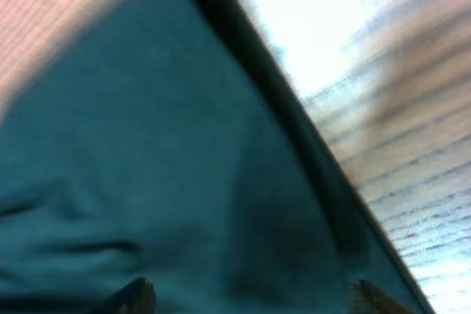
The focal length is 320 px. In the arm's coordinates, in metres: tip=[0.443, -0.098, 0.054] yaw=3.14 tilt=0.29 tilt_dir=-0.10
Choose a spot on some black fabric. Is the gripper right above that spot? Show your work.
Black fabric: at (138, 179)
Going straight down, the gripper lands at: (288, 203)
Gap right in the picture ≈ -0.082 m
Gap up in the picture ≈ 0.001 m
Picture right, in the arm's axes = (cos(yaw), sin(yaw)) = (cos(3.14), sin(3.14)) = (-1.000, 0.002)
Picture up, in the arm's axes = (-sin(yaw), cos(yaw)) = (-0.002, -1.000)
Move = gap right × picture right + gap up × picture up = -0.082 × (-1.000, 0.002) + 0.001 × (-0.002, -1.000) = (0.082, -0.001) m
Target = tip + move = (0.443, -0.098) + (0.082, -0.001) = (0.525, -0.099) m
Distance to move = √(0.082² + (-0.001)²) = 0.082 m
Lined up (within 0.02 m)? 0.082 ≥ 0.02, so no
